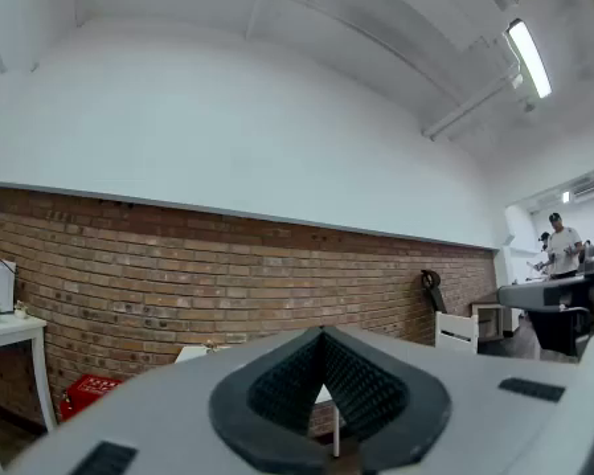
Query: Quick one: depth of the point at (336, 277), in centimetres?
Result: 124.9 cm.
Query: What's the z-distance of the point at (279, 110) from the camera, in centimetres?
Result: 122.5 cm.
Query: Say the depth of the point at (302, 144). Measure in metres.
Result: 1.224 m.
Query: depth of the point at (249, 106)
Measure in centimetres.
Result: 114.3 cm.
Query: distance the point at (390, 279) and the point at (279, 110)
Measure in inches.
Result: 58.3 in.
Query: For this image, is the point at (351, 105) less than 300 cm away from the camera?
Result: Yes.
